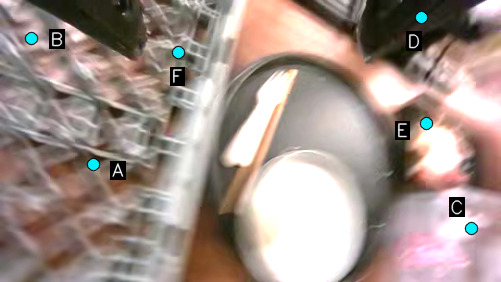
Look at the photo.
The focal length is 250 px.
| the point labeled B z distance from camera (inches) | 10 |
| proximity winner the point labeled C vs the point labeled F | point labeled F |
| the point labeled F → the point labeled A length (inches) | 7 |
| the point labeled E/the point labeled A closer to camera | point labeled A |
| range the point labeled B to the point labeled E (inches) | 26 |
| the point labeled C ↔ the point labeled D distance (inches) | 25 |
